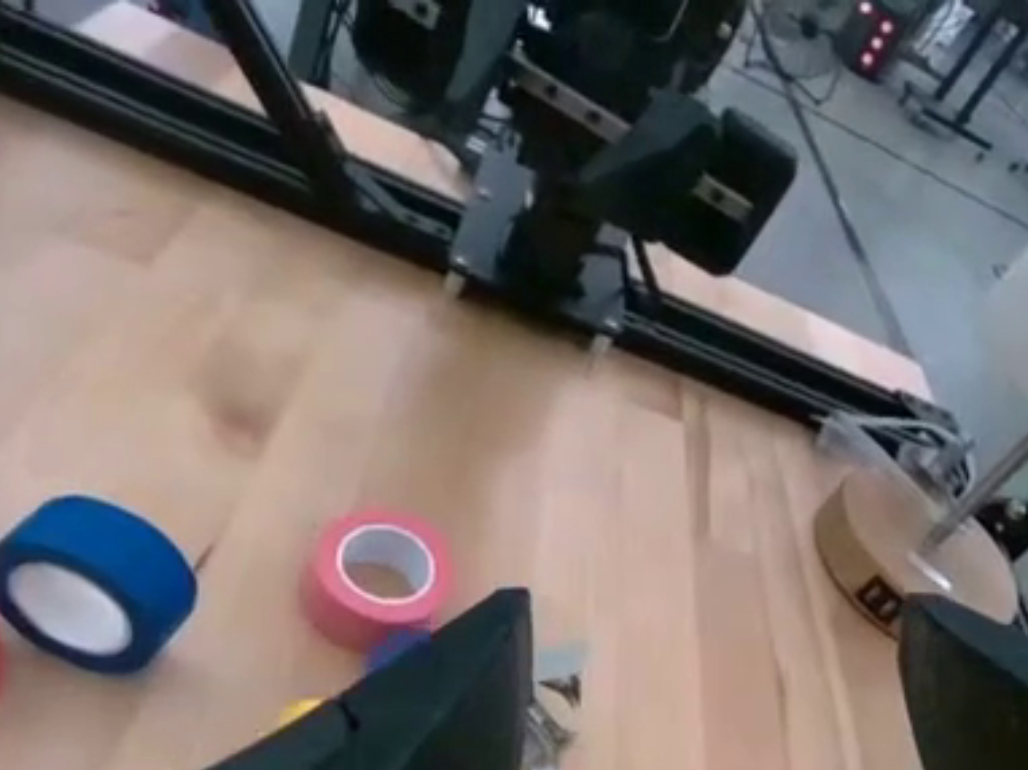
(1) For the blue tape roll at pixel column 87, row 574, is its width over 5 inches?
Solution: No
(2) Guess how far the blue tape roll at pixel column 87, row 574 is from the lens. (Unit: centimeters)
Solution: The camera is 27.7 centimeters from the blue tape roll at pixel column 87, row 574.
